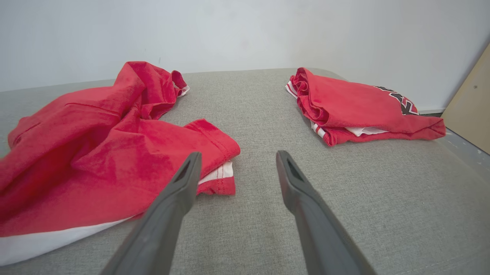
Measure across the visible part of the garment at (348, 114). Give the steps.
Physical span ~ 21.2 cm
Edge pixels: (296, 102), (441, 137)
Span in pixels = sqrt((441 - 296)**2 + (137 - 102)**2) = 149 px
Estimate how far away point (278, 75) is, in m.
0.43
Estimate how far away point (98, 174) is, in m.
0.18
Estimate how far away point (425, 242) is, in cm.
15.9
